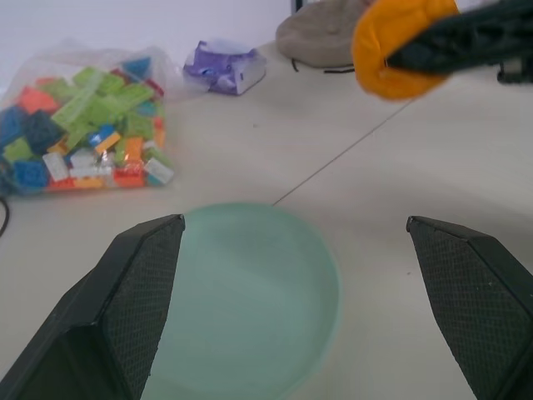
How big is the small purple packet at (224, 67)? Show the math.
Real size ~ 13.6 cm
Endpoints: (189, 56), (259, 79)
Size in the image = sqrt((259 - 189)**2 + (79 - 56)**2) = 74 px
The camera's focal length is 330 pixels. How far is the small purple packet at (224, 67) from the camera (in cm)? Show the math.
Distance from the camera = focal length * real size / size in the image = 330 * 13.6 / 74 = 60.6 cm
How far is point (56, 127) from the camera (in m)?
0.380
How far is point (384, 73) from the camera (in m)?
0.178
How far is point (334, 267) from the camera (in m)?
0.279
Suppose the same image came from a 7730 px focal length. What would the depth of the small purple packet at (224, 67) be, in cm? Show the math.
Distance from the camera = focal length * real size / size in the image = 7730 * 13.6 / 74 = 1420.6 cm
